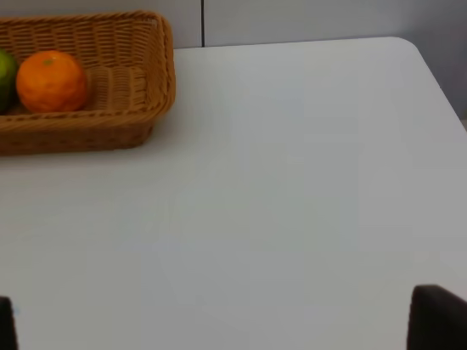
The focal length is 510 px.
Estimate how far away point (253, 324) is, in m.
0.405
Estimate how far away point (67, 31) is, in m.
0.602
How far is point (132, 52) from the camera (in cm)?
62.1
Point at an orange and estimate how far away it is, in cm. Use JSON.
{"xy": [51, 79], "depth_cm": 52.7}
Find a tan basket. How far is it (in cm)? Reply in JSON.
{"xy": [124, 47], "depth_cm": 61.7}
